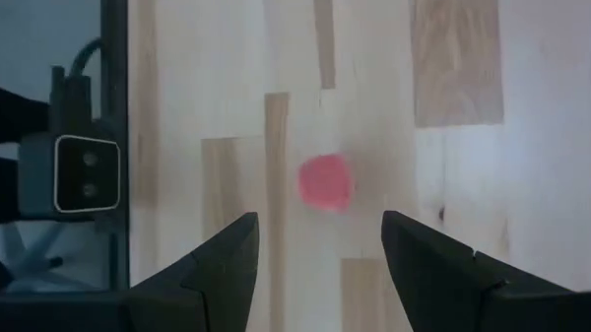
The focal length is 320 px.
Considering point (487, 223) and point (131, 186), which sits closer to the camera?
point (487, 223)

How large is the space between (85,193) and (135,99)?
7.4 cm

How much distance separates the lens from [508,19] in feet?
0.576

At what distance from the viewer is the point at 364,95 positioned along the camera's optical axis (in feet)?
0.623

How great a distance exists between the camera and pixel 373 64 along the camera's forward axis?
189 millimetres

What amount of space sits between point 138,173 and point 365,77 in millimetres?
163

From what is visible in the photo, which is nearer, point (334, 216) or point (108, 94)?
point (334, 216)

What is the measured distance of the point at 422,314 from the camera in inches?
3.15

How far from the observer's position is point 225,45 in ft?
0.686

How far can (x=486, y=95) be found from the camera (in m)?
0.177

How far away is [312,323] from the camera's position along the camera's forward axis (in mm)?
191

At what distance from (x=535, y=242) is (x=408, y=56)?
12.2cm

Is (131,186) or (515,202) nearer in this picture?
(515,202)

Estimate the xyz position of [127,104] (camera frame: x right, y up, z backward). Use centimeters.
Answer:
(-11.8, 4.3, -22.2)

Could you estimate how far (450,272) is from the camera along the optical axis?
67mm

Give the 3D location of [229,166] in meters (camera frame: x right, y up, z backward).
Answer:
(-0.042, -0.001, -0.205)

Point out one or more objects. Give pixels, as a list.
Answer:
- pink fruit (326, 181)
